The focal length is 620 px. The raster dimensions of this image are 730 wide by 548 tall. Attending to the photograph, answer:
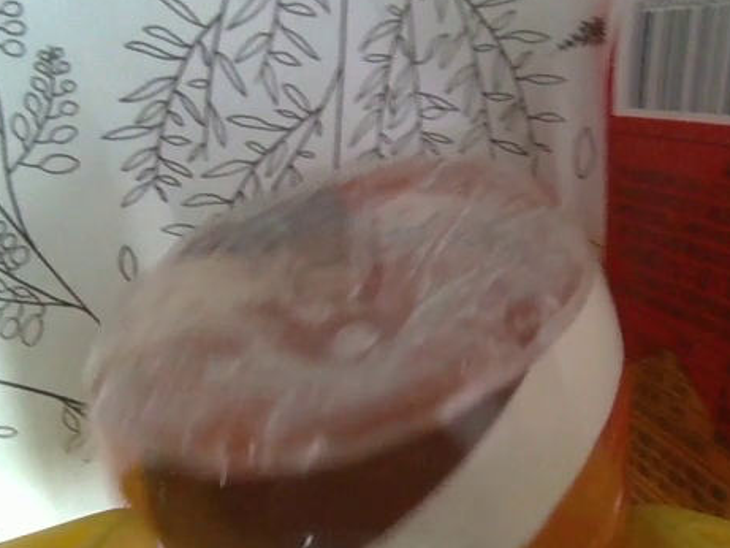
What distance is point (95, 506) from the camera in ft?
0.346

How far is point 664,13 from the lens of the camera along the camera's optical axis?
0.290ft

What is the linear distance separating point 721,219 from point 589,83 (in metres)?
0.042

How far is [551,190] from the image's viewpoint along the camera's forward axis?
4.64 inches

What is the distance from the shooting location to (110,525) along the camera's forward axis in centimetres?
8.2

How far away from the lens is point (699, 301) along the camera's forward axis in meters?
0.089

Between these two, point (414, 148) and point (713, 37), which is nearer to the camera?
point (713, 37)

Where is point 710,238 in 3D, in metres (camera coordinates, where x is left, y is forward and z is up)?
(-0.049, 0.086, 0.005)

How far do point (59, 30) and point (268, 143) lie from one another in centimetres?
3.2

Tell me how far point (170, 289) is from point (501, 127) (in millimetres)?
63

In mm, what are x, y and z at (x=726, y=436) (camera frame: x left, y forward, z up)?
(-53, 87, -24)

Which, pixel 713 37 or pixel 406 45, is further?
pixel 406 45

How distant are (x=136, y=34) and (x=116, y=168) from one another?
19 mm

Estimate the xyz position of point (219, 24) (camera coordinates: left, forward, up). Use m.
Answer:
(0.021, 0.092, 0.036)

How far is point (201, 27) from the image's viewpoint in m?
0.091

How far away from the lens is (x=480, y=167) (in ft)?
0.360

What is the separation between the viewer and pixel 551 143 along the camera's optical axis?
0.115 meters

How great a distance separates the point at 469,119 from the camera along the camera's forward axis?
0.108 meters
